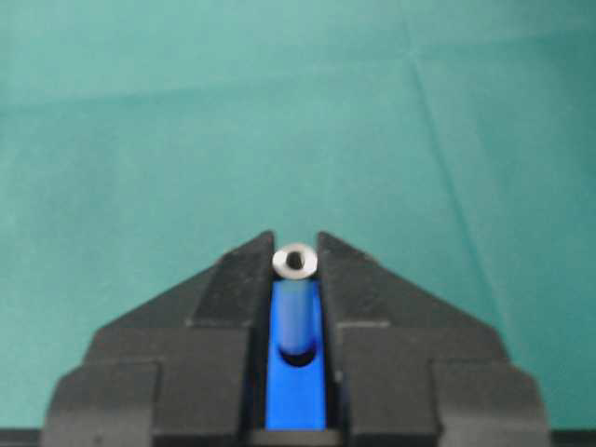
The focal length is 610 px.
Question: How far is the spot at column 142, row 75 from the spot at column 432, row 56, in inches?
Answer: 6.0 inches.

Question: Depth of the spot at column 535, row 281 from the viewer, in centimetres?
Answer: 25.7 centimetres.

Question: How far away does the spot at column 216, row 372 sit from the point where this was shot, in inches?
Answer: 3.3 inches.

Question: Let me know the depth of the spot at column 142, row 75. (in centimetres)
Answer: 31.8 centimetres.

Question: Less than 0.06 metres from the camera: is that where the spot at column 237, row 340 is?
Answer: No.

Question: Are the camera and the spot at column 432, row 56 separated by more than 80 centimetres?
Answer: No.

